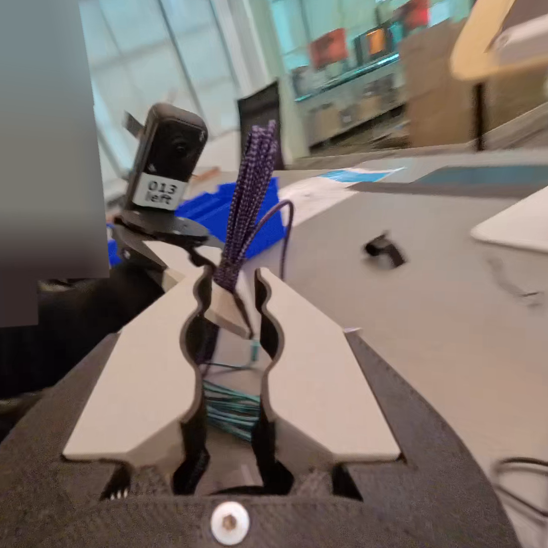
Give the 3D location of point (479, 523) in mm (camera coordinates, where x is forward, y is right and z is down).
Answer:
(55, 33, 42)

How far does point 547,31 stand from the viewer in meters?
0.297

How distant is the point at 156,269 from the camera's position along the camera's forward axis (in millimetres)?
195

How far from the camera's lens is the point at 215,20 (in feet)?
15.955

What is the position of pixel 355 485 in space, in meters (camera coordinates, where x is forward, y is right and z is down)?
(0.058, 0.014, 0.039)

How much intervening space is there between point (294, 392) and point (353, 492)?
0.023 metres

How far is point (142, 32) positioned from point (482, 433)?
5.753 meters

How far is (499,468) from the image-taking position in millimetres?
179

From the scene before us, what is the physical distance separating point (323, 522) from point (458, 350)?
0.811 ft

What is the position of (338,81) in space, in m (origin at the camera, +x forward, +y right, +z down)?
(5.295, 0.868, -2.831)

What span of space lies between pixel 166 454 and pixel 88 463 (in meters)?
0.015

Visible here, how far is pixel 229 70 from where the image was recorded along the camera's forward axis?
5.126m

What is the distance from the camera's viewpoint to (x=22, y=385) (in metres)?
0.299

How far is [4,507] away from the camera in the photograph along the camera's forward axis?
0.045 metres

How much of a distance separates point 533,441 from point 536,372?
0.053 metres

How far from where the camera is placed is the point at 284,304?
0.107m

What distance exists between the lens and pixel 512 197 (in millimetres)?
462
